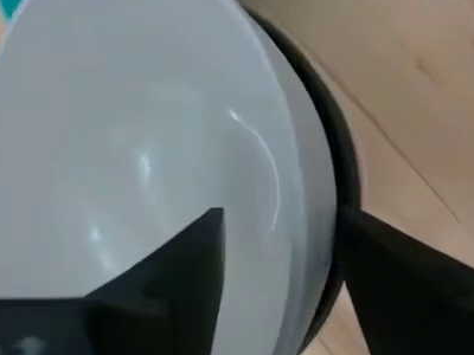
Query: What's the along-axis gap between the gripper tips and the white bowl at column 151, row 124?
[a] 0.063 meters
[b] 0.102 meters
[c] 0.164 meters
Result: [a] 0.063 meters
Query: In order to align with the white bowl at column 151, row 124, should the arm translate left or right?
[a] left
[b] right
Result: [a] left
Query: how far is the white bowl at column 151, row 124 off the gripper line vertically in the hand cam
Result: 0.012 meters up
